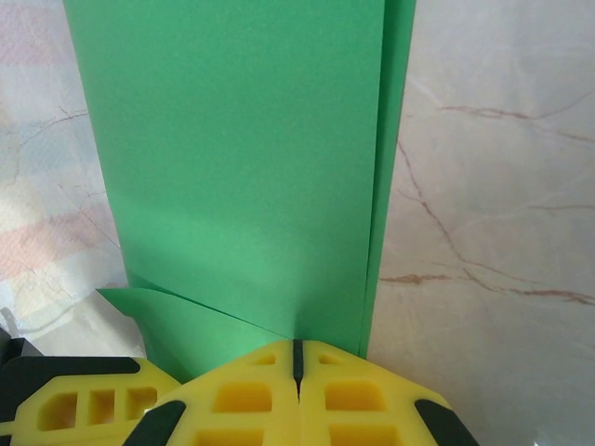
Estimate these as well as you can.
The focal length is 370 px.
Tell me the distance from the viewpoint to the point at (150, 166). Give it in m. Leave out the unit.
0.104
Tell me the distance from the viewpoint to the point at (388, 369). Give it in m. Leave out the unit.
0.079
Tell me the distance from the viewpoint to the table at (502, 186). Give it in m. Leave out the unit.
0.053
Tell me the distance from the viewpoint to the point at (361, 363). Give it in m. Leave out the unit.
0.076
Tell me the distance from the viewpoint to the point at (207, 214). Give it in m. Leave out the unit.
0.097
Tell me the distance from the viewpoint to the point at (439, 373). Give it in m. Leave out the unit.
0.072
